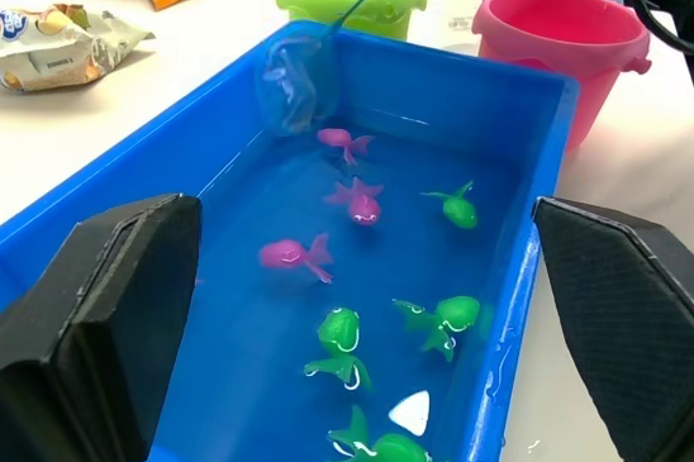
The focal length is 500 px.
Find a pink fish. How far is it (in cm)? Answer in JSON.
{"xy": [286, 253], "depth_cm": 26.1}
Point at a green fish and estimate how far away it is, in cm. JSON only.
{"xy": [337, 333], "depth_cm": 21.8}
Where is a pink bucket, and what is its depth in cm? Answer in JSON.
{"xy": [567, 23], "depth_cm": 40.6}
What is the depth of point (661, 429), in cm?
6.3
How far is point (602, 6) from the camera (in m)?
0.383
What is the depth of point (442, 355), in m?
0.222
